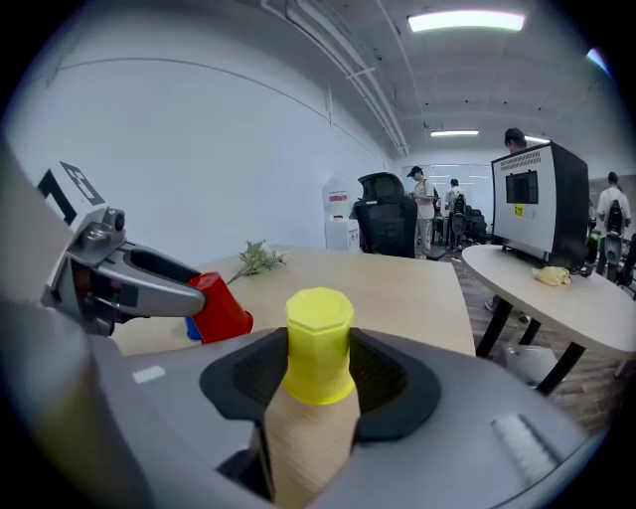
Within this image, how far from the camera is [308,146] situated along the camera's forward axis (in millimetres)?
1353

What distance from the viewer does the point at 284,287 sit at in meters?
0.39

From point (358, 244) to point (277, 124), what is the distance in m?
1.51

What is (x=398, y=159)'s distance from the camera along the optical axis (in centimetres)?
415.7

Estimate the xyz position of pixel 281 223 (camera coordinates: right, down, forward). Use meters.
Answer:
(-0.307, -0.256, 1.222)

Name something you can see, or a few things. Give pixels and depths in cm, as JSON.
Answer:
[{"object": "red cup", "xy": [220, 309], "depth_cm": 13.4}]

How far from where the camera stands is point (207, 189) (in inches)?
28.94

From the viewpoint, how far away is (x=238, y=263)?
2.108 ft

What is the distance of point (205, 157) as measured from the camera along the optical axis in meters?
0.69

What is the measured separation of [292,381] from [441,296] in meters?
0.35

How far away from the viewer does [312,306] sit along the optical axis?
0.11m

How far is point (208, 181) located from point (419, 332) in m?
1.13

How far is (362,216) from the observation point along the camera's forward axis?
3.438 feet

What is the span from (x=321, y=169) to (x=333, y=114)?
996 mm

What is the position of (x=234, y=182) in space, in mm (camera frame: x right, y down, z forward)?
(-558, -472, 861)

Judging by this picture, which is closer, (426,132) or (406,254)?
(406,254)

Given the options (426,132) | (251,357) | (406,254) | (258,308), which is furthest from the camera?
(426,132)

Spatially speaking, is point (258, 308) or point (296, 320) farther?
point (258, 308)
